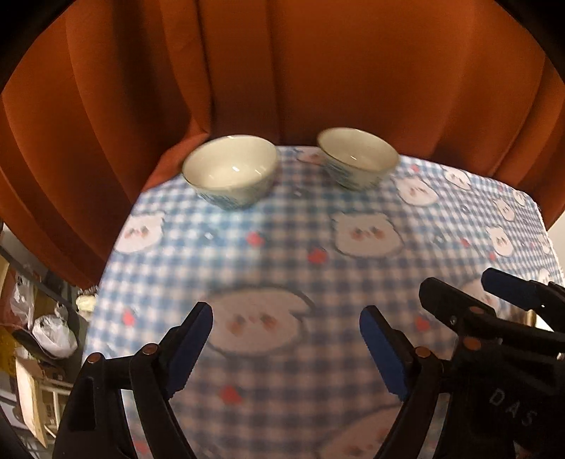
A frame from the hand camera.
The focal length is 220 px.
Q: distance between the surface at (370, 189) and the surface at (221, 184), in cm? Answer: approximately 23.8 cm
How far from the camera would you say the surface at (362, 382) is, in cm? Answer: approximately 17.9 cm
Which has more distance from the camera: the surface at (150, 363) or the surface at (131, 178)? Answer: the surface at (131, 178)
Estimate how far the surface at (397, 117) lies from the surface at (150, 363) in the physical scene. Measure in cm. Answer: approximately 47.1 cm
Camera-wise, the surface at (370, 189) or the surface at (277, 227), which is closer? Answer: the surface at (277, 227)
Depth reading at the surface at (397, 117), in cm? Answer: approximately 32.0 cm
How far from the surface at (362, 382) is the surface at (131, 178), in cm? Answer: approximately 51.8 cm
